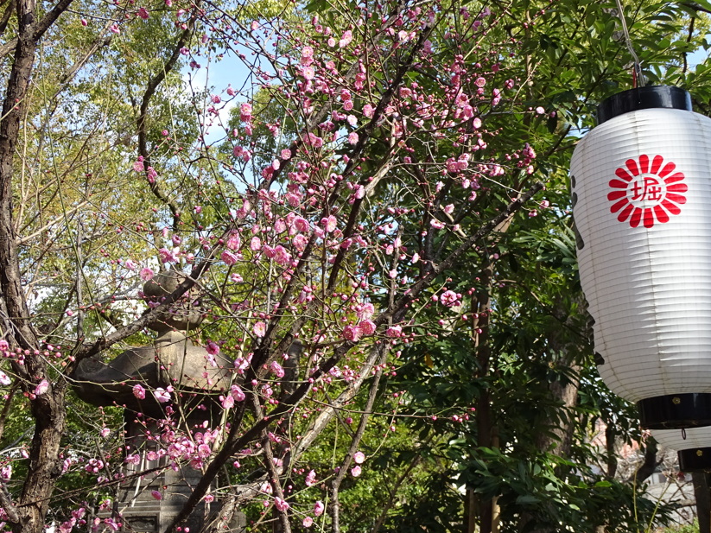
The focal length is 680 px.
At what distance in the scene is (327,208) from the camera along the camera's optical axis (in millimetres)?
2417

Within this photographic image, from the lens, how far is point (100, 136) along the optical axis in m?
6.16

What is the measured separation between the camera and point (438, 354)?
5.09 meters

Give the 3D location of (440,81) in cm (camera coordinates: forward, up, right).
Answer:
(448, 120, 55)

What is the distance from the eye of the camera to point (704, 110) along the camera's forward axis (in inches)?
226

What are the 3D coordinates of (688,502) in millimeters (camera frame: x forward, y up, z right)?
(11485, -3889, 5474)

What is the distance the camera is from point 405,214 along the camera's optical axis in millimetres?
4413

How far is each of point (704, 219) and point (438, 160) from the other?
1999mm

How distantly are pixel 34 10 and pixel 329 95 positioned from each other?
1399 millimetres

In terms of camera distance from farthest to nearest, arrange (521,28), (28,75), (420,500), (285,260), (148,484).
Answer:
1. (420,500)
2. (521,28)
3. (148,484)
4. (28,75)
5. (285,260)

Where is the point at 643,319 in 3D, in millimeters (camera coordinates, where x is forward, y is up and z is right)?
(2638, -200, 1089)

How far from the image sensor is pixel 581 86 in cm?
450

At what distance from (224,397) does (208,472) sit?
1.47ft

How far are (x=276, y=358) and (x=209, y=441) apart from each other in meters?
0.74

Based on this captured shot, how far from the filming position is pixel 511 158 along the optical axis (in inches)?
180

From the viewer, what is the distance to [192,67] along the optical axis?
9.94 feet

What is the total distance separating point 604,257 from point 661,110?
634 mm

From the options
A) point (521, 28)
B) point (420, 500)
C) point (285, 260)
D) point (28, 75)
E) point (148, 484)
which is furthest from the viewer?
point (420, 500)

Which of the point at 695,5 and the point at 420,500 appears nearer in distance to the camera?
the point at 695,5

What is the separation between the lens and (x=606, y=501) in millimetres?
4846

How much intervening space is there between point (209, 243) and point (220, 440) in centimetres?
105

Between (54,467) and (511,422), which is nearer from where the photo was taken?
(54,467)

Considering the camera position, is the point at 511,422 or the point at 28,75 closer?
the point at 28,75
